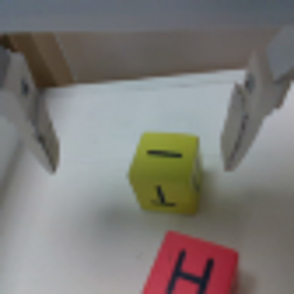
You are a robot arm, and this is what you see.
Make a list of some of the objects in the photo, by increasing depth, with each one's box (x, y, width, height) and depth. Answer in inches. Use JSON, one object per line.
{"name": "red letter block", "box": [144, 231, 94, 63], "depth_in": 6.3}
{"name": "yellow letter cube", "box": [130, 133, 73, 81], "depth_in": 7.5}

